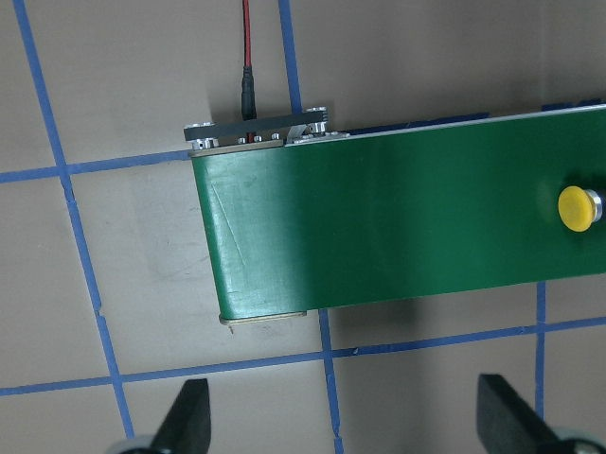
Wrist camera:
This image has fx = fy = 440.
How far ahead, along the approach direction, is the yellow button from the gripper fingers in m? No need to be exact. 0.21
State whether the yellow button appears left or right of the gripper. right
